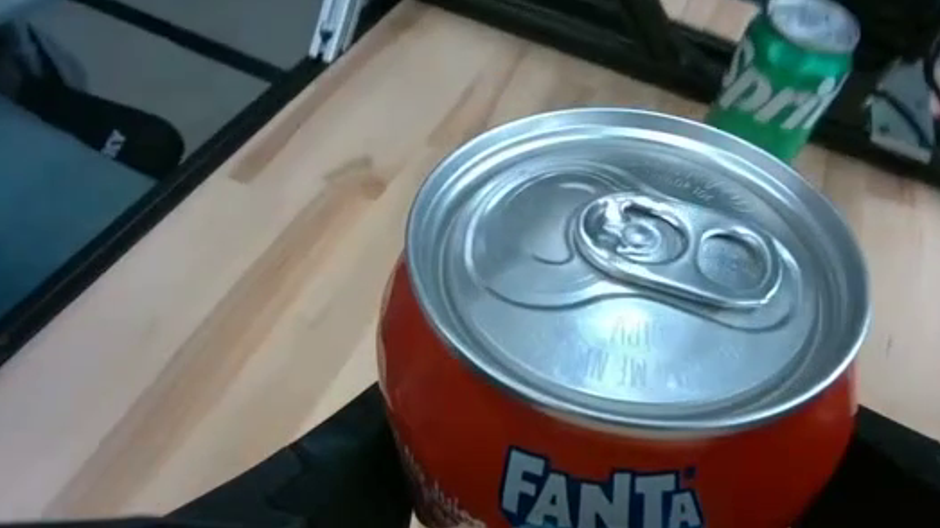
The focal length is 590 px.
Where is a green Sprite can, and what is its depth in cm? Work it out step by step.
Pixel: (795, 58)
Edge pixels: (737, 45), (837, 96)
Size in the image = sqrt((837 - 737)^2 + (96 - 45)^2) = 112 px
True size ≈ 6.5 cm
Depth = focal length * true size / size in the image = 590 * 6.5 / 112 = 34.2 cm
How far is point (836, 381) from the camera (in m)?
0.068
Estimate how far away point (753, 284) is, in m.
0.071
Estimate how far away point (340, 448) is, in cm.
7.4
